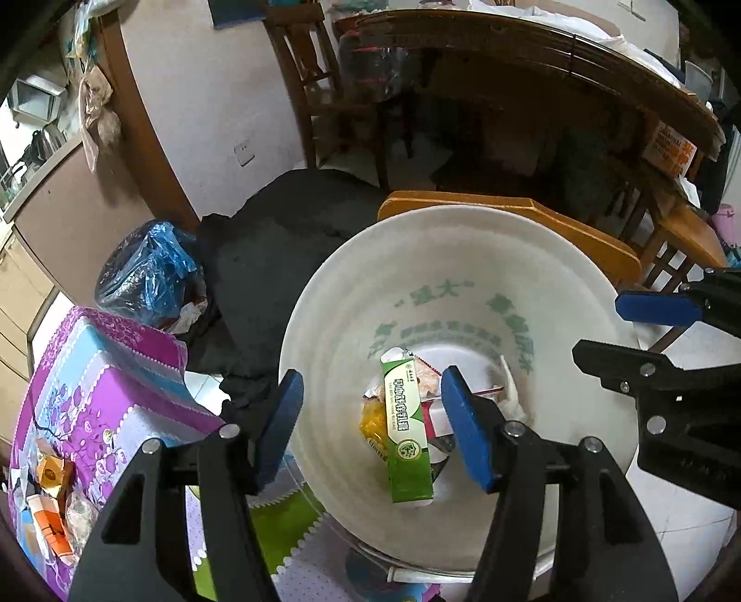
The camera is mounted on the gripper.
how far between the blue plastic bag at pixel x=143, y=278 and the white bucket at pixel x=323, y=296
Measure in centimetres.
75.8

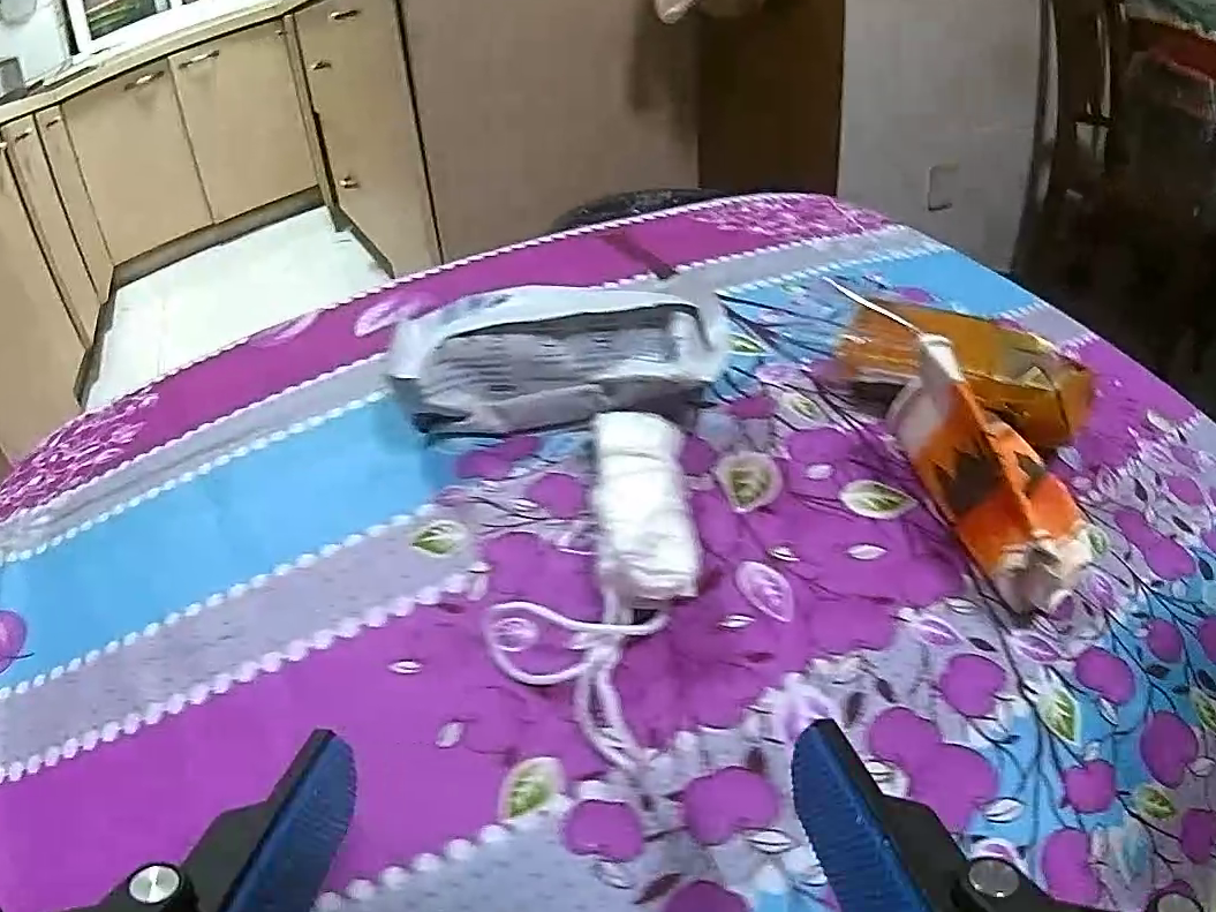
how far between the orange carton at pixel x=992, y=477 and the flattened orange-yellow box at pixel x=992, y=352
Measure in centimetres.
7.6

